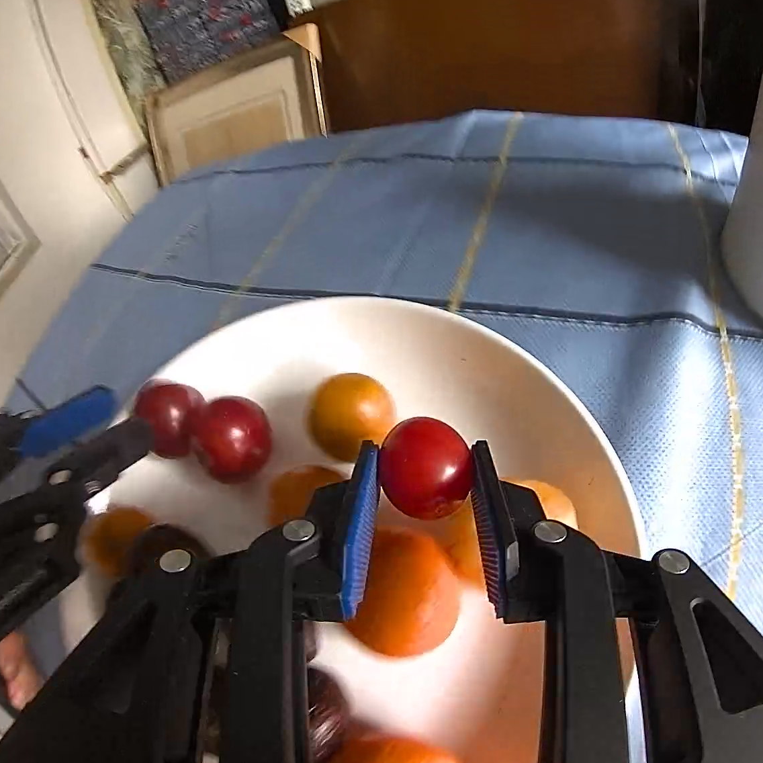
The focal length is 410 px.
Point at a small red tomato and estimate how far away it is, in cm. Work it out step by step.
Pixel: (424, 462)
Edges: (389, 432), (460, 503)
Apparent size = √((460 - 389)² + (503 - 432)²) = 100 px
True size ≈ 2.9 cm
Distance = focal length × true size / apparent size = 410 × 2.9 / 100 = 11.9 cm
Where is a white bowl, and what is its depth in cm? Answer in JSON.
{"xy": [469, 696], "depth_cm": 10.8}
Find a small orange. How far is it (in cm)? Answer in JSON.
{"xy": [410, 608], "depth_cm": 10.0}
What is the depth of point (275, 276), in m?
0.279
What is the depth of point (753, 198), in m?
0.165
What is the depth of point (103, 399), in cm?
15.6
